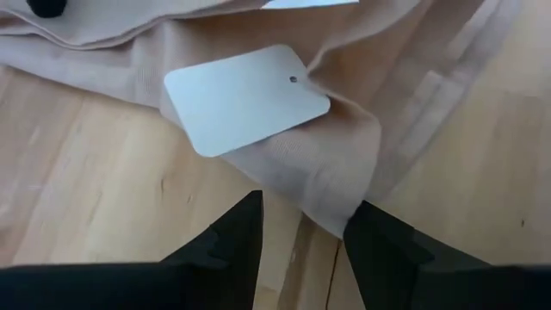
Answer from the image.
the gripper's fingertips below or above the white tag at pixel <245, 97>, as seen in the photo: below
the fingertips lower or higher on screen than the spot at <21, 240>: higher
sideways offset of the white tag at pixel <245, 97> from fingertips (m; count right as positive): -0.021
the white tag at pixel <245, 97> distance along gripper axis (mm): 5
